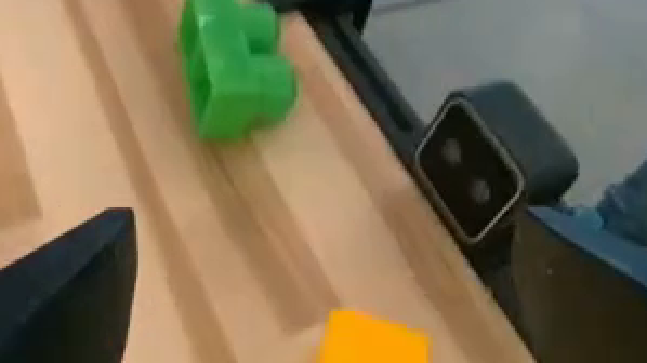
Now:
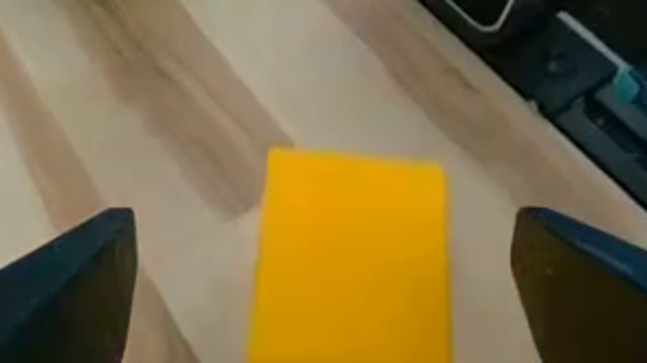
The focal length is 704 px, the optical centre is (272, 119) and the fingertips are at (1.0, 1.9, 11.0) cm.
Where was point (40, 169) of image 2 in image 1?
[175, 285]
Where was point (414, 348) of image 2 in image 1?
out of view
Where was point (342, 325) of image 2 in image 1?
out of view
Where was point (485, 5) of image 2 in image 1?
[472, 225]
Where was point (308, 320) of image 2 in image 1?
out of view
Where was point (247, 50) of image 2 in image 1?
[314, 221]
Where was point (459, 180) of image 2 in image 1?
[437, 339]
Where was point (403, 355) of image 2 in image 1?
out of view
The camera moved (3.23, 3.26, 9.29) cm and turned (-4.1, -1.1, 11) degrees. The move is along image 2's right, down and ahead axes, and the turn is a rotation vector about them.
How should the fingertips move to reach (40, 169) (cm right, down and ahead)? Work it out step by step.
Same point in image 1: (175, 285)
Lens distortion: small
With the camera's turn undone = (175, 285) rotated by (4.1, 1.1, -11) degrees = (218, 246)
Shift in x = 218 − 40 = 178 px
Pixels from centre = 218 − 272 = -54 px
Depth = (focal length × move right − pixels from centre × move ahead) / shift = (704 × 3.23 − (-54) × 9.29) / 178 = (2273.92 − (-501.66)) / 178 = 2775.58 / 178 = 15.6 cm
Right of the camera = (x − centre x) × depth / focal length = (40 − 272) × 15.6 / 704 = -5.1 cm
Down from the camera = (y − centre y) × depth / focal length = (169 − 119) × 15.6 / 704 = 1.1 cm
Offset = (right, down, depth) − fingertips = (-5.1, 1.1, 15.6) − (1.0, 1.9, 11.0) = (-6.1, -0.8, 4.6) cm
If I closed now, would that point be between the fingertips? no
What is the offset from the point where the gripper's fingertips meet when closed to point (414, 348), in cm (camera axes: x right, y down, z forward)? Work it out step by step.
Same point in image 1: out of view, so can't triangulate
Estimated depth ≈ 10.4 cm
Right of the camera = (x − centre x) × depth / focal length = (414 − 272) × 10.4 / 704 = 2.1 cm
Down from the camera = (y − centre y) × depth / focal length = (348 − 119) × 10.4 / 704 = 3.4 cm
Offset = (right, down, depth) − fingertips = (2.1, 3.4, 10.4) − (1.0, 1.9, 11.0) = (1.1, 1.5, -0.6) cm
If I closed now, would that point be between the fingertips? maybe
